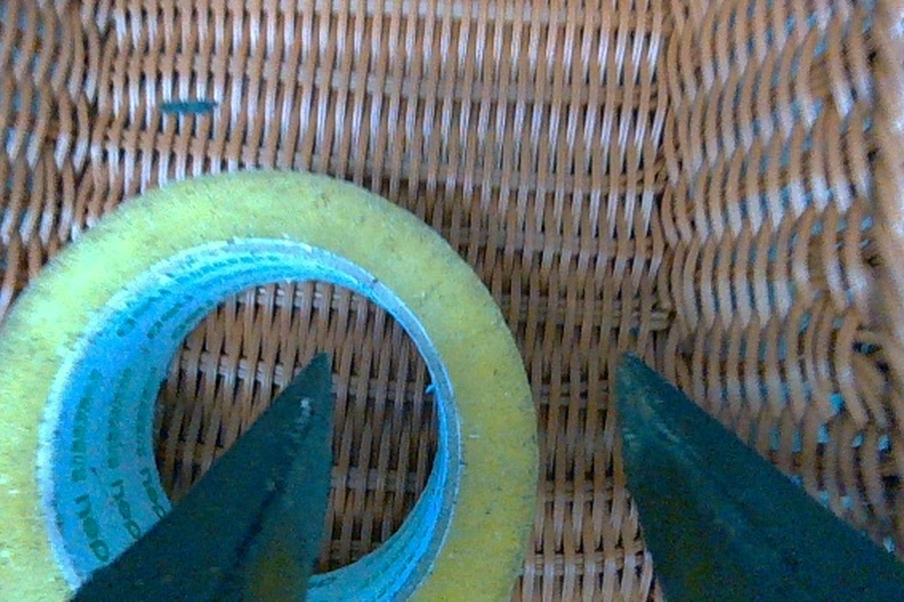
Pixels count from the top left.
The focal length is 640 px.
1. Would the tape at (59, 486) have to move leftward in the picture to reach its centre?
no
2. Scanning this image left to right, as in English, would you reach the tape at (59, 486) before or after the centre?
before
